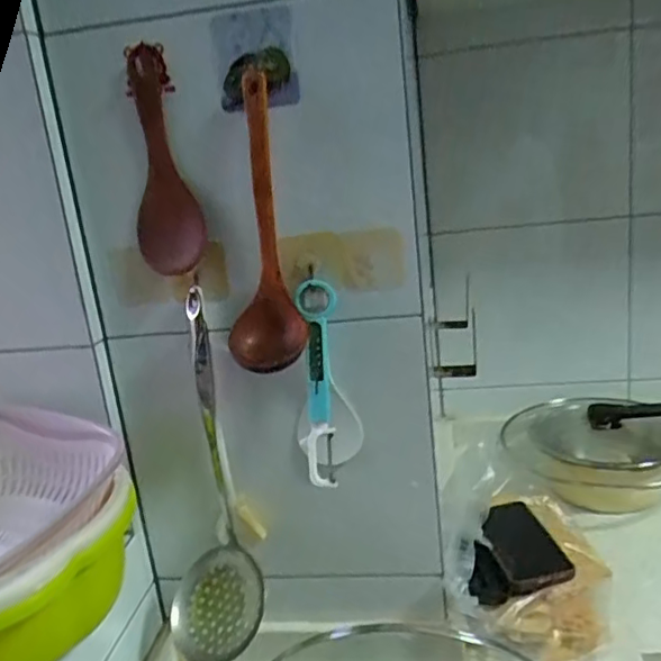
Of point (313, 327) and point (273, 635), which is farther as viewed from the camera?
point (273, 635)

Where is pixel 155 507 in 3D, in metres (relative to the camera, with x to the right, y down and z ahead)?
(-0.200, 0.203, 0.749)

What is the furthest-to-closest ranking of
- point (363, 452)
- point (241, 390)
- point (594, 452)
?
point (594, 452), point (363, 452), point (241, 390)

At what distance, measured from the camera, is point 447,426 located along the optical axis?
4.111 ft

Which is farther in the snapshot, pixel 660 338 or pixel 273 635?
pixel 660 338

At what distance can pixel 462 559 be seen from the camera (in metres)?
0.70

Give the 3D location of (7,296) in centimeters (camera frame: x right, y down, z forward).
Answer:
(-33.2, -3.5, 67.1)

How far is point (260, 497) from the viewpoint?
0.74m

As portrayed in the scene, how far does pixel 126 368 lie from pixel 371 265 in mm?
288

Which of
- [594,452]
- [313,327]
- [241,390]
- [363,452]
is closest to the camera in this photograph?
[313,327]

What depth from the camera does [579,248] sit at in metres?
1.17

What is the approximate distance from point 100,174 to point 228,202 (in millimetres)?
144

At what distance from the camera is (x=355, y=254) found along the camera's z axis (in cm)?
63.8

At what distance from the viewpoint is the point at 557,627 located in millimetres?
717

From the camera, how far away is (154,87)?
64.0cm

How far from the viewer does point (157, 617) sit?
0.77m

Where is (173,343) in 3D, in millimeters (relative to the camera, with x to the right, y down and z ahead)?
(-166, 14, 690)

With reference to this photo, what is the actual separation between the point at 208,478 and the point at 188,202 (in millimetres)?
303

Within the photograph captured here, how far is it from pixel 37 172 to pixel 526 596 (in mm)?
691

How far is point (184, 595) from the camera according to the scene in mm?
699

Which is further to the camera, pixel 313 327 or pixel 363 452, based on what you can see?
pixel 363 452

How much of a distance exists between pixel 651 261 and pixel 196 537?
0.88 meters

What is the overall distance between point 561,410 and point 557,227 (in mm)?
321
